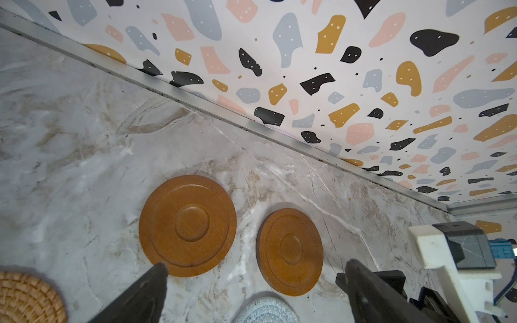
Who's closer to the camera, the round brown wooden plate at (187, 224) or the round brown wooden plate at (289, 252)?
the round brown wooden plate at (187, 224)
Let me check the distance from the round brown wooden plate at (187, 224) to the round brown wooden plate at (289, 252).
14.6 cm
